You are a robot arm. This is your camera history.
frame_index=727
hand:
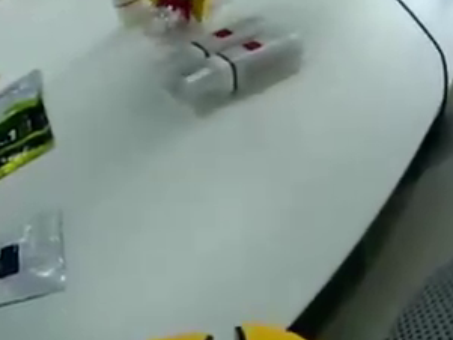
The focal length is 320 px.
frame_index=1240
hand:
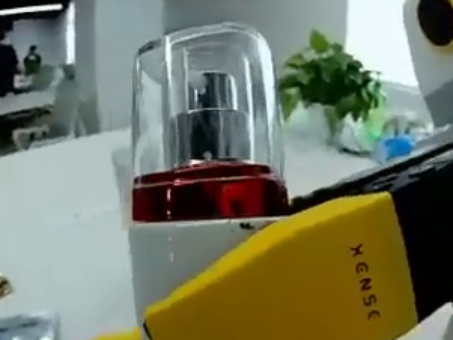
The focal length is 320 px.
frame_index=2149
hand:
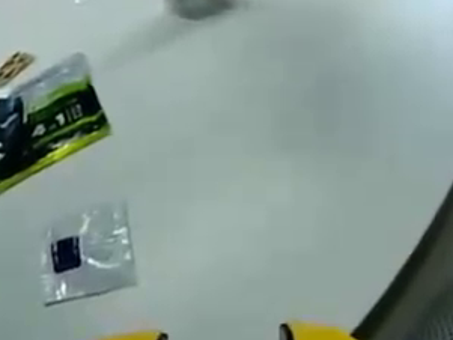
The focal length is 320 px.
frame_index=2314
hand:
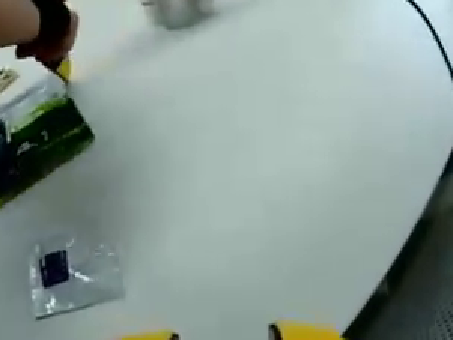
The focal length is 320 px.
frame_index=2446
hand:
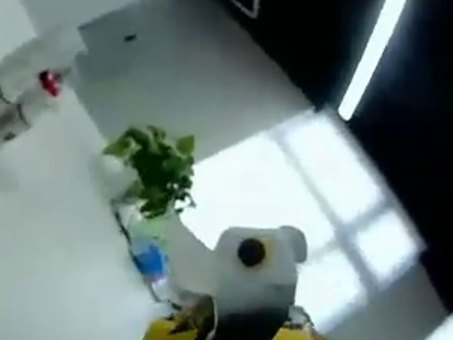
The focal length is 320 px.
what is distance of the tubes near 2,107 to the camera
11.3 in

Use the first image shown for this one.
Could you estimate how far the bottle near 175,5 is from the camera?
12.6 in

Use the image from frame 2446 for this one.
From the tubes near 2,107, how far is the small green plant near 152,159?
32.2 in

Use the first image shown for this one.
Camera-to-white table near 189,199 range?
7.8 in

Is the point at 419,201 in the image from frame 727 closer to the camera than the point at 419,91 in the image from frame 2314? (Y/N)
Y

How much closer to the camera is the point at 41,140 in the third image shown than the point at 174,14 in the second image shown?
124.9 in

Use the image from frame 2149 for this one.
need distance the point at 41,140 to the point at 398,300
11.5 in

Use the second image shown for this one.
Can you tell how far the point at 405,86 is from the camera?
76.8 in

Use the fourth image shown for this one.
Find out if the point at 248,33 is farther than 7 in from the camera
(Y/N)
Y

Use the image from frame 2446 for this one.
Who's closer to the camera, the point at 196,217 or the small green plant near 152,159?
The small green plant near 152,159

